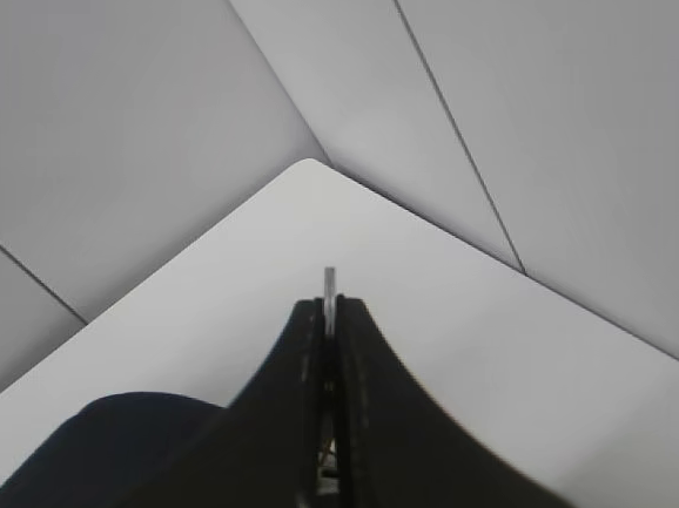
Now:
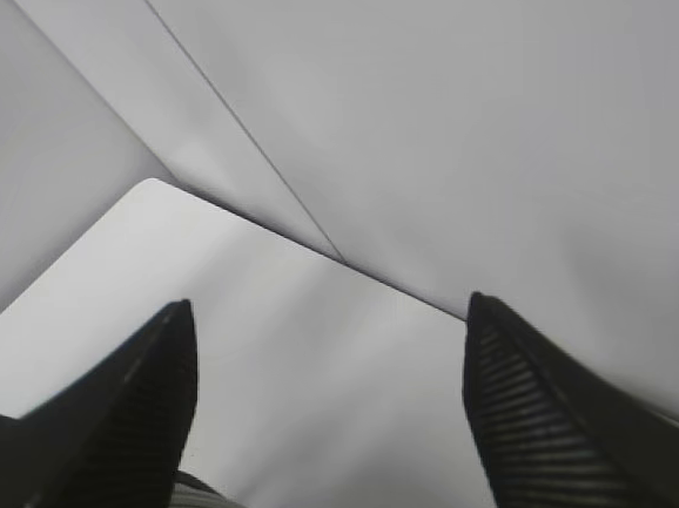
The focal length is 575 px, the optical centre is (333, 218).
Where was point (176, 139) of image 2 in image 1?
[352, 124]
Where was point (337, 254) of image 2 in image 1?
[518, 263]
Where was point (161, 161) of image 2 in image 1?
[319, 142]
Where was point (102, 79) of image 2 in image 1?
[286, 59]
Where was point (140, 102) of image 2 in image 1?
[324, 85]
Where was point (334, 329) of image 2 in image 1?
[513, 338]
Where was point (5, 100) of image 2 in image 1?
[193, 69]
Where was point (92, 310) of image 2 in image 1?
[251, 276]
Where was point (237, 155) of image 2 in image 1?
[429, 149]
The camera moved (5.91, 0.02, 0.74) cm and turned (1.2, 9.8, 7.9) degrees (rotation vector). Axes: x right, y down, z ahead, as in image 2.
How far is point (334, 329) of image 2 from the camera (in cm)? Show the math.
In image 1: (513, 338)
Lens distortion: small
Corrected for the turn = (513, 338) rotated by (-1.2, -9.8, -7.9) degrees = (425, 327)
Parallax in x = 425 − 334 = 91 px
Pixels from centre = 425 − 333 = 92 px
Depth = (focal length × move right − pixels from centre × move ahead) ÷ parallax = (575 × 5.91 − 92 × 0.74) ÷ 91 = (3398.25 − 68.08) ÷ 91 = 3330.17 ÷ 91 = 36.6 cm
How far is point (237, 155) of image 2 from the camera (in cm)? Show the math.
In image 1: (429, 149)
Lens distortion: small
Corrected for the turn = (429, 149) rotated by (-1.2, -9.8, -7.9) degrees = (321, 156)
Parallax in x = 321 − 237 = 84 px
Pixels from centre = 321 − 333 = -12 px
Depth = (focal length × move right − pixels from centre × move ahead) ÷ parallax = (575 × 5.91 − (-12) × 0.74) ÷ 84 = (3398.25 − (-8.88)) ÷ 84 = 3407.13 ÷ 84 = 40.6 cm
